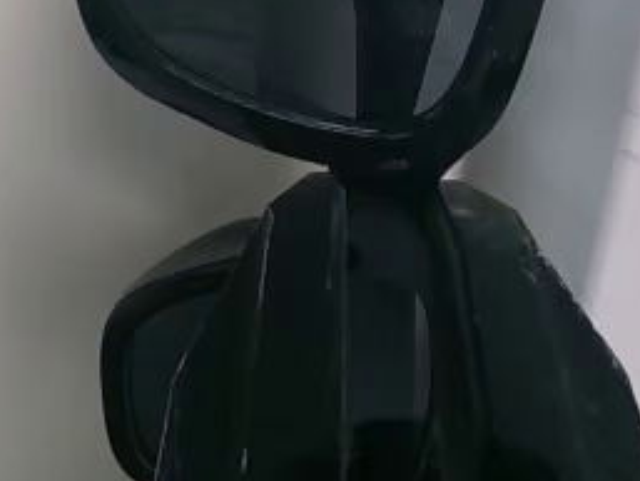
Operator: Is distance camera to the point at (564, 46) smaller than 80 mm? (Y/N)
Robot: N
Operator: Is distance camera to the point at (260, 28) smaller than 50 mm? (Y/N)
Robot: N
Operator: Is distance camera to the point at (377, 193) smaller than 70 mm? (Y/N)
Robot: N
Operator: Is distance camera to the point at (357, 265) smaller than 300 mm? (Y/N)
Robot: Y
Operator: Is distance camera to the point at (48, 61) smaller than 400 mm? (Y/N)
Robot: Y
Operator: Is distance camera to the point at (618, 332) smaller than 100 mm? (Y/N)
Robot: N
